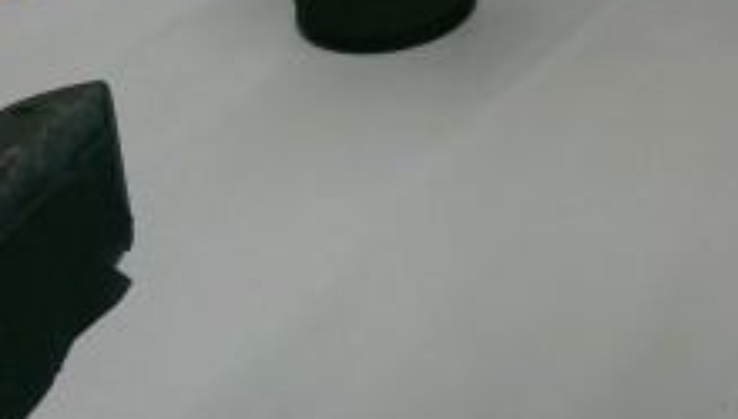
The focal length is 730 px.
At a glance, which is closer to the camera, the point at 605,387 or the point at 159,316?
the point at 605,387

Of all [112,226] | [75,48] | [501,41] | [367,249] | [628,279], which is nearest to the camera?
[112,226]

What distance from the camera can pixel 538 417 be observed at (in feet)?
0.557

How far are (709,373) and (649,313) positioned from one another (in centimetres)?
2.1

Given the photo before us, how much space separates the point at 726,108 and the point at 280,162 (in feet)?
0.510

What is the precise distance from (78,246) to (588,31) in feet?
0.821

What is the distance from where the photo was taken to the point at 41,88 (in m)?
0.328

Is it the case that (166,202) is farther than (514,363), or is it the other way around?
(166,202)

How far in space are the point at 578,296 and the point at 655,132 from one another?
0.077 meters

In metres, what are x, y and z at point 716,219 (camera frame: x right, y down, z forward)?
(0.100, 0.003, 0.204)

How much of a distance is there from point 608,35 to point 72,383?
22.7 centimetres

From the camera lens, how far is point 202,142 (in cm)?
27.4

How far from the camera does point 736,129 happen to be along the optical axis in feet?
0.761

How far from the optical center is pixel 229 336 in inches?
8.00

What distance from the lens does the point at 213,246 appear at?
9.11 inches

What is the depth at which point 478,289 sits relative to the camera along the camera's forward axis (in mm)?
201

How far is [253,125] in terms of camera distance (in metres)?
0.278

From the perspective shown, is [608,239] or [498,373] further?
[608,239]

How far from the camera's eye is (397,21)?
0.970 feet

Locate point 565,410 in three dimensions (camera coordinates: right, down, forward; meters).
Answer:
(0.045, 0.046, 0.170)

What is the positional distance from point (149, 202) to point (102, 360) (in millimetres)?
65

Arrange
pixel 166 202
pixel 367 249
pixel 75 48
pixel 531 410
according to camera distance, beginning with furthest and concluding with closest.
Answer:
pixel 75 48 > pixel 166 202 > pixel 367 249 > pixel 531 410

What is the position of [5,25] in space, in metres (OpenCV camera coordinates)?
(-0.192, -0.098, 0.388)
